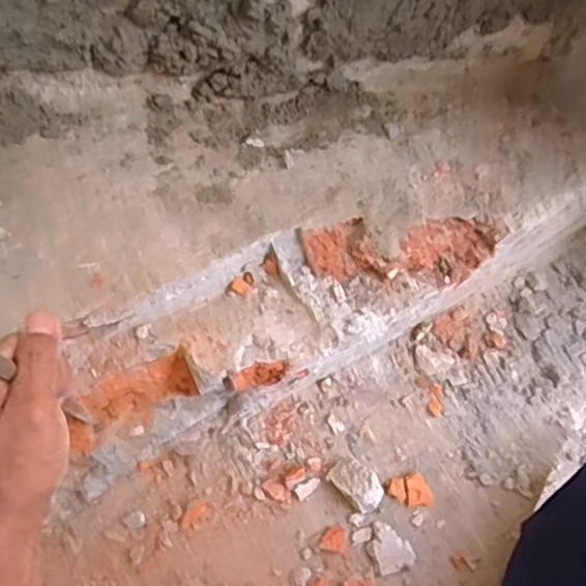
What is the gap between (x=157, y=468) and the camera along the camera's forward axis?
0.603 metres

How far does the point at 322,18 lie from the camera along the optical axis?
53.5 cm

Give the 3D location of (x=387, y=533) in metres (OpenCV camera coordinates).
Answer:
(0.088, 0.223, 0.571)

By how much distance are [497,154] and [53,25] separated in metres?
0.414

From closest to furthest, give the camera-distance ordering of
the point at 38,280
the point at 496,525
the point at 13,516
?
1. the point at 13,516
2. the point at 38,280
3. the point at 496,525

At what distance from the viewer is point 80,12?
500mm

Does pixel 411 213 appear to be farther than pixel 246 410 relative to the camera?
No

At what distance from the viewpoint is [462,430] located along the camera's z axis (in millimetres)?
626

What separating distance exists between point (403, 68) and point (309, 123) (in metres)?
0.110

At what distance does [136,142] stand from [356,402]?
13.28 inches

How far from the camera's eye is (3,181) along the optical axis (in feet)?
1.868

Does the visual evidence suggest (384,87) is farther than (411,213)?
Yes

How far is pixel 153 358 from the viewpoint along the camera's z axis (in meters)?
0.556

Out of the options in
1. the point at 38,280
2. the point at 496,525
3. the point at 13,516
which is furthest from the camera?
the point at 496,525

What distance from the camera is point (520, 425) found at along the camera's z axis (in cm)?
63.1

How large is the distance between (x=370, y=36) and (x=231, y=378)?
32.9cm

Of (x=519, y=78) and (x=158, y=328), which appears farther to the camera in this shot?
(x=519, y=78)

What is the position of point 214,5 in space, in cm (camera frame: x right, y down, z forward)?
(-6.4, -23.5, 50.4)

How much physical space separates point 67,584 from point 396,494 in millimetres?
312

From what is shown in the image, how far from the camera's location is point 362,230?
21.97 inches

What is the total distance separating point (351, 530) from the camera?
1.901ft

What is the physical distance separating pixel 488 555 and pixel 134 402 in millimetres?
359

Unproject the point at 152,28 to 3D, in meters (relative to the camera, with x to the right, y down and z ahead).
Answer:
(-0.118, -0.223, 0.521)
